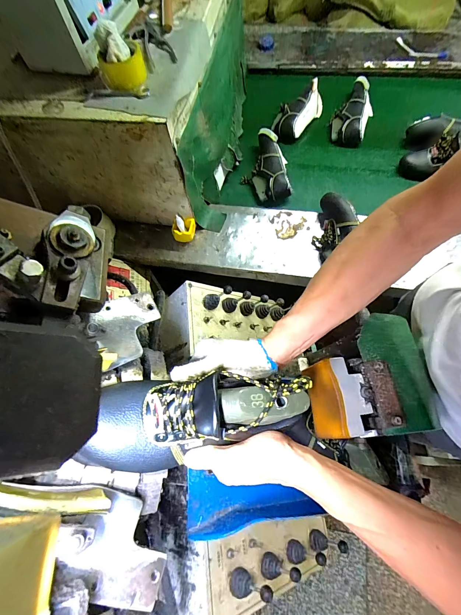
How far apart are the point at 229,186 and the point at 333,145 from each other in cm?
44.0

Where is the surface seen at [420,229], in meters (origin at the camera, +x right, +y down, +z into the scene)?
(0.213, -0.087, 0.319)

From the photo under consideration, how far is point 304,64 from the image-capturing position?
1.163m

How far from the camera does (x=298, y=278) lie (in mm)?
840

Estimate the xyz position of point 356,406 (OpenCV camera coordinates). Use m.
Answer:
(0.166, 0.130, 0.374)

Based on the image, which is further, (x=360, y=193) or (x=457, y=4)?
(x=457, y=4)

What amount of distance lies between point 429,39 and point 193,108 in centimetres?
112.9

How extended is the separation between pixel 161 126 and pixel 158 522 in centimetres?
83.6

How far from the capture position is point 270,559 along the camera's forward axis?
562 mm

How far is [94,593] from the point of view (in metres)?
0.262

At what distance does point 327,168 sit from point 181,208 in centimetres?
57.7

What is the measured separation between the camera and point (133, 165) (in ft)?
2.328

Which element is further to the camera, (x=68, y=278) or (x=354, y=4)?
(x=354, y=4)

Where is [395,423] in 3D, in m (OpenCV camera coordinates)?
(0.210, 0.148, 0.363)

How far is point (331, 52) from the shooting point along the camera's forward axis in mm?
1140

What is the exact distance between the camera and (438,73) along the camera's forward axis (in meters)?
1.092

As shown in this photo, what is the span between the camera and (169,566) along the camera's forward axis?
1.870ft

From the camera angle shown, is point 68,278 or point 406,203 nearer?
point 68,278

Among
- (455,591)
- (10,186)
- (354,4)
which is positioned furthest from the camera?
(354,4)

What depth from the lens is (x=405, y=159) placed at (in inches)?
37.94

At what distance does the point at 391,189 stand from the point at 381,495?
0.976 meters

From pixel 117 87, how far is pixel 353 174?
0.788 meters

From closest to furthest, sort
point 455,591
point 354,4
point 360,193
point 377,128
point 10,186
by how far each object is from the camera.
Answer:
1. point 455,591
2. point 10,186
3. point 360,193
4. point 377,128
5. point 354,4
